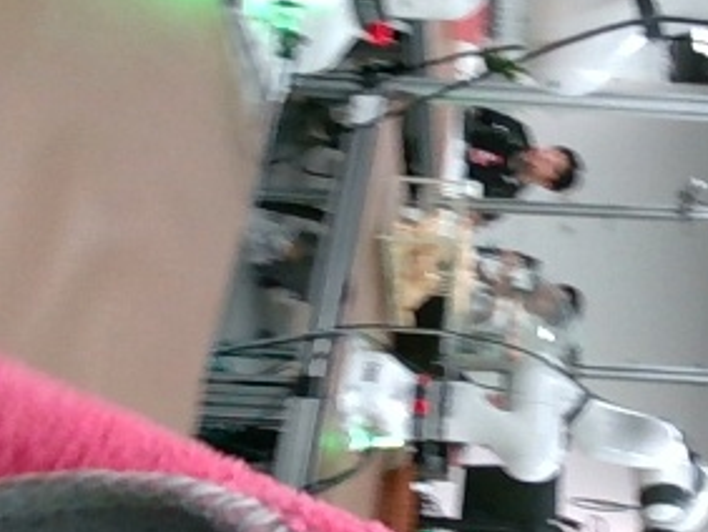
i need the depth for pixel [631, 422]
Report lengths in cm. Round it. Say it as you would aloud. One hundred eighty-four centimetres.
What's the camera depth reading for pixel [400, 247] (cm)? Round it. Say it as you would aloud. Two hundred sixteen centimetres.
Tell which is farther away: pixel [513, 457] or pixel [41, 365]. Pixel [513, 457].
closer one? pixel [177, 277] / pixel [242, 81] Pixel [177, 277].
